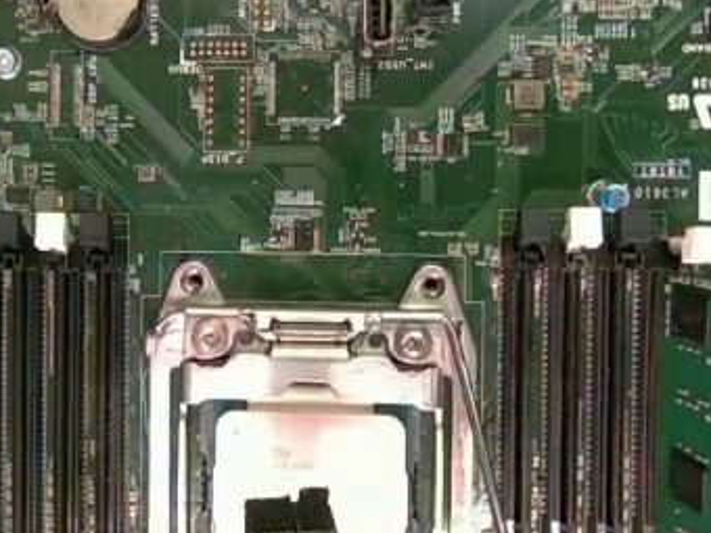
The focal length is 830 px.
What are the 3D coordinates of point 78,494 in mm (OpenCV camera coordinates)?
(-66, 54, 196)

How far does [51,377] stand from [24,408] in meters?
0.010

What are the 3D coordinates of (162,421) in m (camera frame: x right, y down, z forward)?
(-0.046, 0.036, 0.195)

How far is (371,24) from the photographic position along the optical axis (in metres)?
0.183

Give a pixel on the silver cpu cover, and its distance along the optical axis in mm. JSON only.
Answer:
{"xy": [310, 337], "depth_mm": 191}

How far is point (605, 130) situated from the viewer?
0.197 metres

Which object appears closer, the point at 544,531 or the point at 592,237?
the point at 592,237

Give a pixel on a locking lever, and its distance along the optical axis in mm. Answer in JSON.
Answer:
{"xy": [482, 448], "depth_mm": 199}

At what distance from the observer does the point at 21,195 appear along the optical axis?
191mm

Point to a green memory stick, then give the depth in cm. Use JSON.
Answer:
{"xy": [697, 458], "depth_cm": 18.4}

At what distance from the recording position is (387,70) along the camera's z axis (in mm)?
193

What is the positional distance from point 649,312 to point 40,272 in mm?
138

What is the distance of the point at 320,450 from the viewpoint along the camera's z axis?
0.626 feet

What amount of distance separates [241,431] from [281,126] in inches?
2.78

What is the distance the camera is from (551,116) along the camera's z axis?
0.196 m

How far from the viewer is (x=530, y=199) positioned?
197 mm

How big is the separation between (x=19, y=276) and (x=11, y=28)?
0.060 meters

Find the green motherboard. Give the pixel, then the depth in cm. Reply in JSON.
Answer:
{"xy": [268, 101], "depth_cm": 19.2}

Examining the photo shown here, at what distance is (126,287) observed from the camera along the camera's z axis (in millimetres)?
194
